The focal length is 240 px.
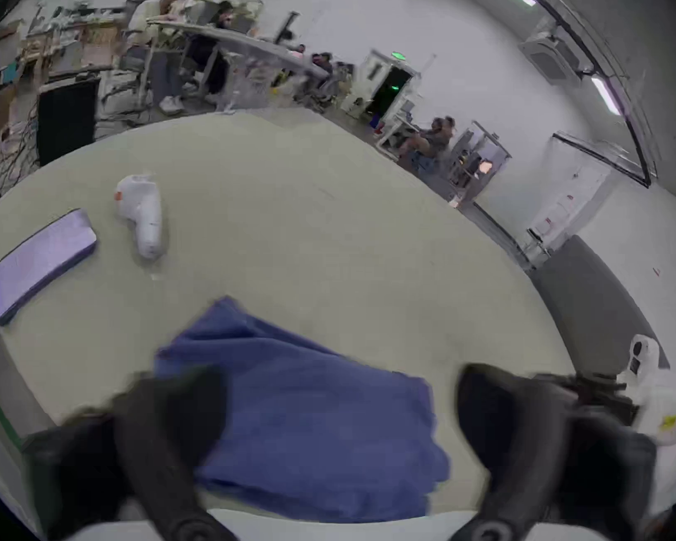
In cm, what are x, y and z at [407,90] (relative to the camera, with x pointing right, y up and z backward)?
(190.7, 485.7, -500.4)

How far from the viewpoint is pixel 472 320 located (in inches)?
17.94

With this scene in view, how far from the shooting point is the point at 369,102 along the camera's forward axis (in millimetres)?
5424

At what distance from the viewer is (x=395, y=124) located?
145.66 inches

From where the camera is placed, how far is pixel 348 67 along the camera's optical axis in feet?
11.997

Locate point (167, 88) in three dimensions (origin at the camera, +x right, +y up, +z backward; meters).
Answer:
(-1.326, 1.367, -1.120)

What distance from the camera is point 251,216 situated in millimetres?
324

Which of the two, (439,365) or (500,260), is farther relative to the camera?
(500,260)

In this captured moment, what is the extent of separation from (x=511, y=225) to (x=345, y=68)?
716.6 cm

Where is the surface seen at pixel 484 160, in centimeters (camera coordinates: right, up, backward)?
(449.2, 329.8, -579.8)

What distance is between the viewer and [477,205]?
6.629 metres

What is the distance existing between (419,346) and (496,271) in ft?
2.482

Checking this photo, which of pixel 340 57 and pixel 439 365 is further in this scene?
pixel 340 57

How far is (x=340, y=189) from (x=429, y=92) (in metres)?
6.835

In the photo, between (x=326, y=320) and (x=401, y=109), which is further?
(x=401, y=109)

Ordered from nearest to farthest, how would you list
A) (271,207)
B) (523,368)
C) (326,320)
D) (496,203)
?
(326,320), (271,207), (523,368), (496,203)

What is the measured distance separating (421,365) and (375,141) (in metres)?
5.115

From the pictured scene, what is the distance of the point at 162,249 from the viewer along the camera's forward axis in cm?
21.3

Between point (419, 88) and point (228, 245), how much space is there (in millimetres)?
7125

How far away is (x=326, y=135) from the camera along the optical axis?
2.774ft

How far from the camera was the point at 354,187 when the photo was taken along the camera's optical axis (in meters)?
0.588

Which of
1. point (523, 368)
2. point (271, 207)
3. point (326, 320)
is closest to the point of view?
point (326, 320)

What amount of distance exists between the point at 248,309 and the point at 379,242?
0.303 meters
